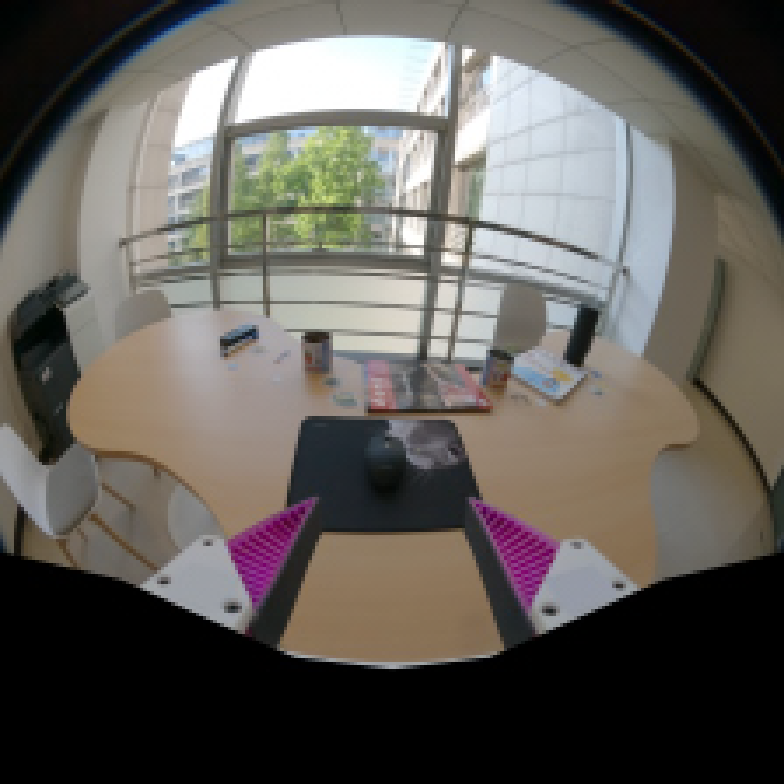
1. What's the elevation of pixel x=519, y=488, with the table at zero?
0.000 m
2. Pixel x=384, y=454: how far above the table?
0.049 m
